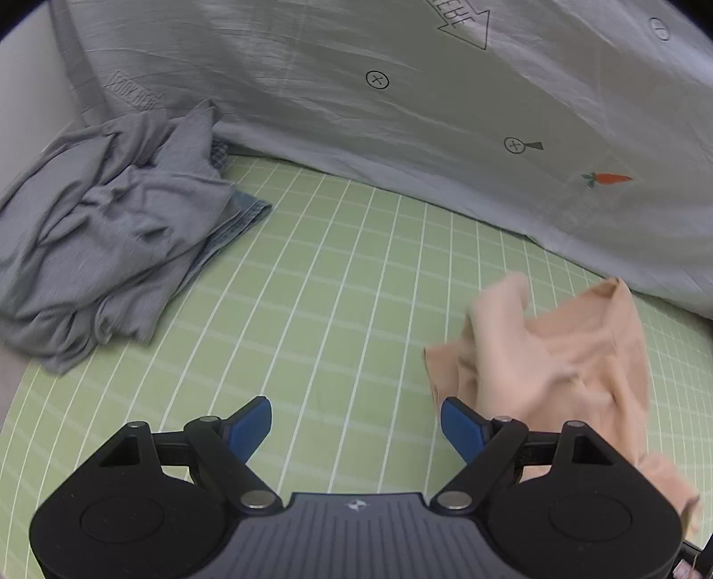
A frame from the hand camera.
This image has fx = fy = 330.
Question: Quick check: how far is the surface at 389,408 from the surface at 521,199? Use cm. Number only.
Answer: 33.9

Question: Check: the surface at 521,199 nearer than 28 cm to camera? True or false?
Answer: False.

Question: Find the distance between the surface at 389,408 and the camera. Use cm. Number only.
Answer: 27.7

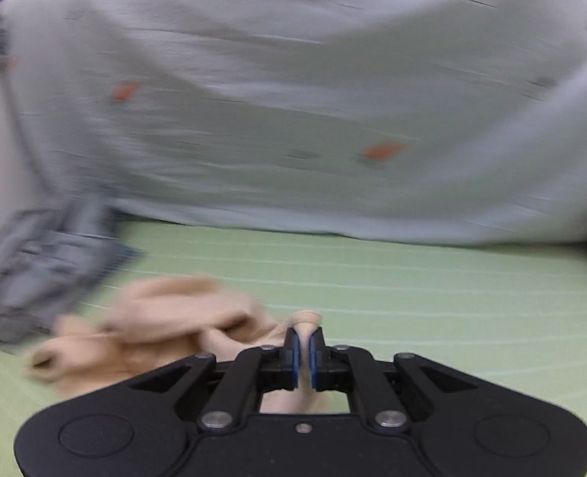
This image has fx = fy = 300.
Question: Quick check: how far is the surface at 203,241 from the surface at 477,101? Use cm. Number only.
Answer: 49.0

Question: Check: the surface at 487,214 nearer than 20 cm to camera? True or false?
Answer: False.

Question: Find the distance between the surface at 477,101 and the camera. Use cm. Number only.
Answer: 32.3

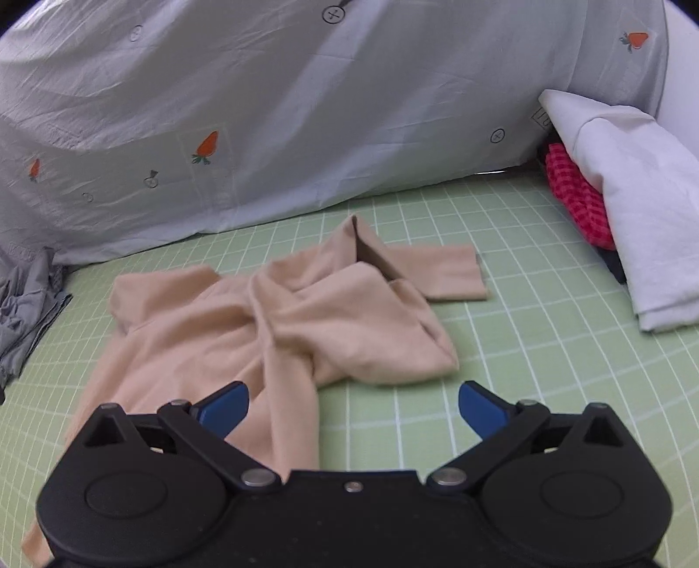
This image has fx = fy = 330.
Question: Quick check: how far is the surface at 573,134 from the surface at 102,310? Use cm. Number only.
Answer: 73.6

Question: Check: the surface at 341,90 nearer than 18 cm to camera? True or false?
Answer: False.

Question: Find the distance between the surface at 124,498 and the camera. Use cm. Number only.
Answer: 4.1

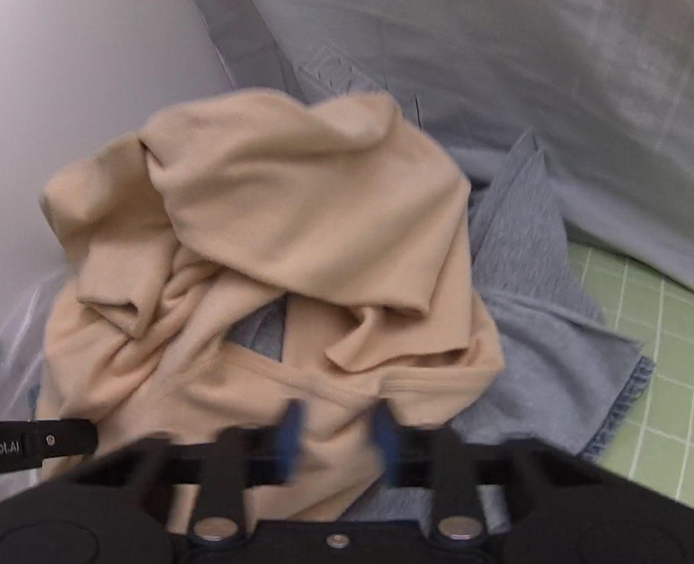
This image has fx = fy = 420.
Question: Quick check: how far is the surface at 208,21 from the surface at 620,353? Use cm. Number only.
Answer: 51.0

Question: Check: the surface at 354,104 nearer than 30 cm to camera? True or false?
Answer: True.

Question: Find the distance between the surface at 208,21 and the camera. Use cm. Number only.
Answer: 40.4

